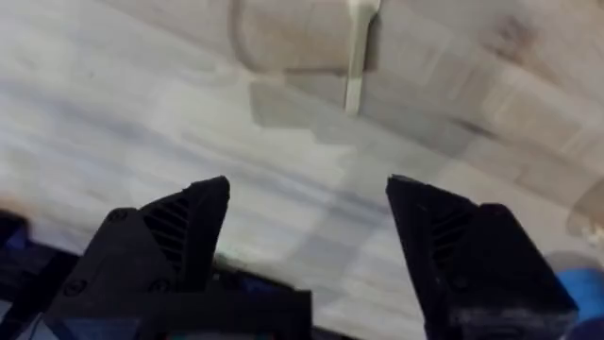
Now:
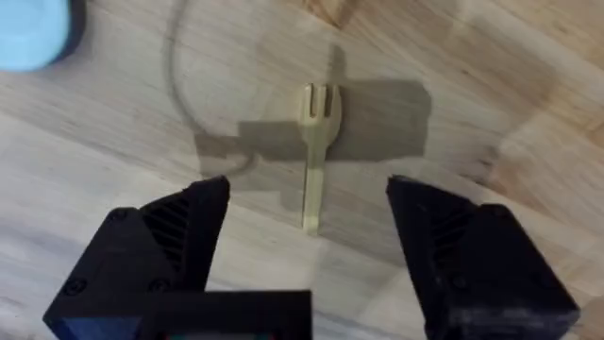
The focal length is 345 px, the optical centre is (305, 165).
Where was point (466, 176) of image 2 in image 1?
[488, 52]
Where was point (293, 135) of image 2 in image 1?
[340, 16]
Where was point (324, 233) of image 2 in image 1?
[363, 115]
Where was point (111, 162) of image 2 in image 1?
[189, 49]
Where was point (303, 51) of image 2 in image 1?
out of view
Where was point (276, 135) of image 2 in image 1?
[326, 17]
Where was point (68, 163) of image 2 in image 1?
[153, 52]
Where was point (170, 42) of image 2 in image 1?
out of view
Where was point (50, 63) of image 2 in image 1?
out of view
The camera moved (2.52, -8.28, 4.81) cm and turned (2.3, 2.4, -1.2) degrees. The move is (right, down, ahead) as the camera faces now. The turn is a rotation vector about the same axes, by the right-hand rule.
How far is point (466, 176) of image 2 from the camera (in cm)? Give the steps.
Match in image 1: (488, 52)
Lens distortion: small
Without the rotation = (488, 52) rotated by (-2.3, -2.4, 1.2) degrees = (470, 73)
Shift in y = 73 - 176 = -103 px
Pixels from centre = 73 - 165 = -92 px
Depth = (focal length * move down - pixels from centre * move ahead) / shift = (345 * (-8.28) - (-92) * 4.81) / (-103) = (-2856.6 - (-442.52)) / (-103) = -2414.08 / (-103) = 23.4 cm
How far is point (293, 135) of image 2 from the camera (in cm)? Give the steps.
Match in image 1: (340, 16)
Lens distortion: small
Without the rotation = (340, 16) rotated by (-2.3, -2.4, 1.2) degrees = (328, 33)
Shift in y = 33 - 135 = -102 px
Pixels from centre = 33 - 165 = -132 px
Depth = (focal length * move down - pixels from centre * move ahead) / shift = (345 * (-8.28) - (-132) * 4.81) / (-102) = (-2856.6 - (-634.92)) / (-102) = -2221.68 / (-102) = 21.8 cm
